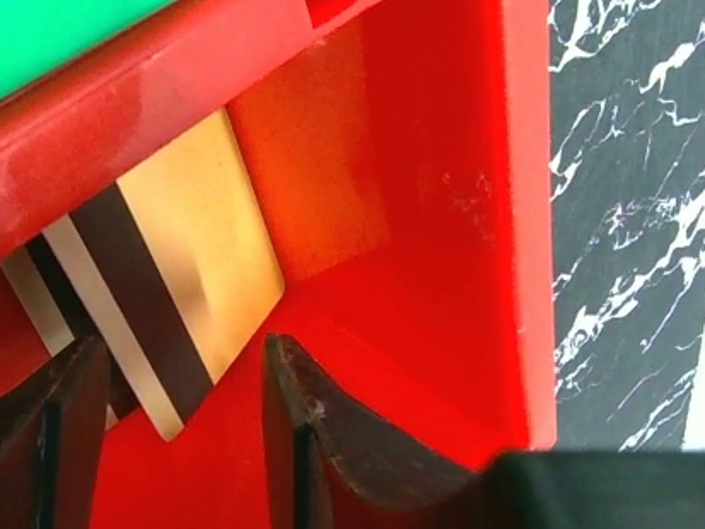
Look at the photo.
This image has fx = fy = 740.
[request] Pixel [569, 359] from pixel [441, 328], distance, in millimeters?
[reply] About 210 millimeters
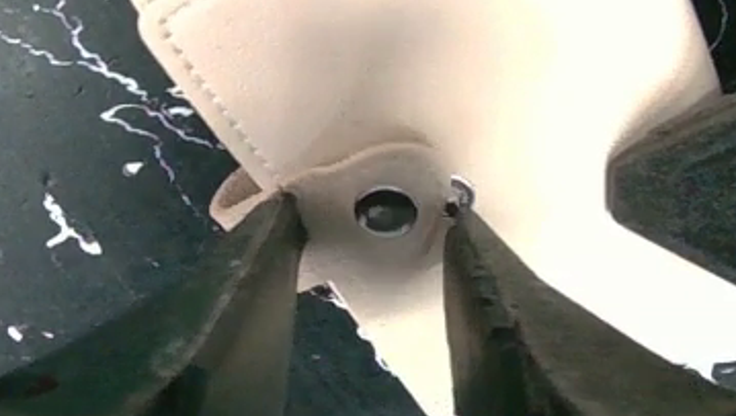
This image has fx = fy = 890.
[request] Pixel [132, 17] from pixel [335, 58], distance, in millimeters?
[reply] About 38 millimeters
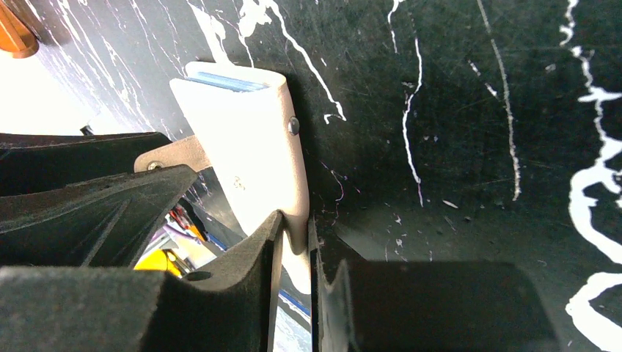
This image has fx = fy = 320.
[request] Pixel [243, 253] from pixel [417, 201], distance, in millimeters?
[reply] About 59 millimeters
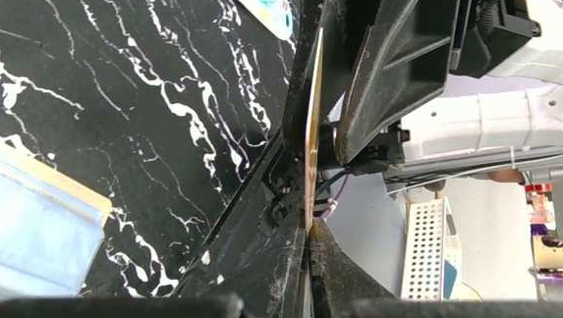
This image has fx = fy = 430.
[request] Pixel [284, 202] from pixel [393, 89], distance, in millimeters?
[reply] About 351 millimeters
